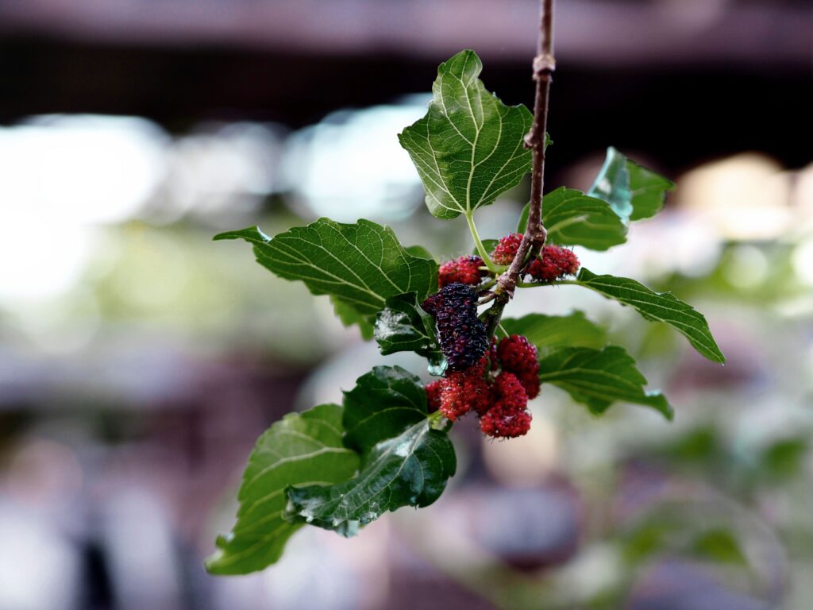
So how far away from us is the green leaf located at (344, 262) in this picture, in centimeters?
The green leaf located at (344, 262) sits about 31.5 cm away.
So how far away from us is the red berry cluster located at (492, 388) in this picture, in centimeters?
The red berry cluster located at (492, 388) sits about 31.5 cm away.
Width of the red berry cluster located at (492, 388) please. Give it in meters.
Something like 0.031 m.
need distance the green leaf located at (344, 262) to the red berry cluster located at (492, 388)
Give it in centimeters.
My estimate is 5.3 cm.
